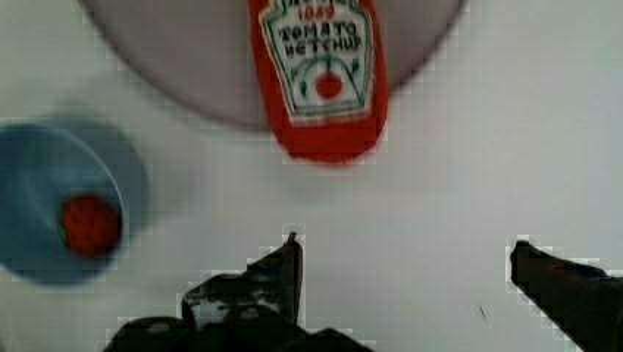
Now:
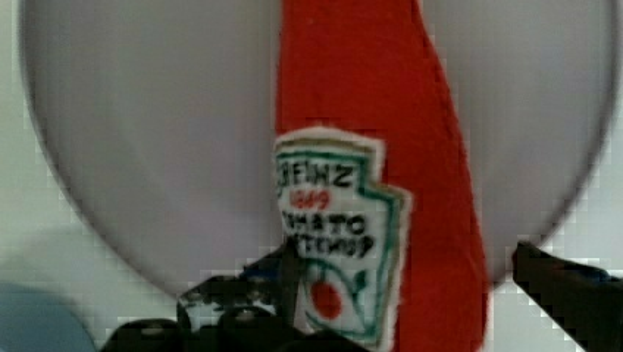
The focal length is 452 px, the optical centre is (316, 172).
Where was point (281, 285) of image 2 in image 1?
on the gripper
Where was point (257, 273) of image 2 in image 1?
on the gripper
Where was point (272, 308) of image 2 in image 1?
on the gripper
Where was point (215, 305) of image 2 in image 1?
on the gripper
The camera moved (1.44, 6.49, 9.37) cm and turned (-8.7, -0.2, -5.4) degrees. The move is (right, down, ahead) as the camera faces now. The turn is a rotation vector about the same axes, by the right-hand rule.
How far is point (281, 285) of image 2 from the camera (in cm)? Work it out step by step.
Match in image 1: it moves with the camera, so can't triangulate
Depth by eye: about 11.9 cm
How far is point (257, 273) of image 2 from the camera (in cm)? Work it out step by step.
Match in image 1: it moves with the camera, so can't triangulate
Depth by eye: about 12.5 cm
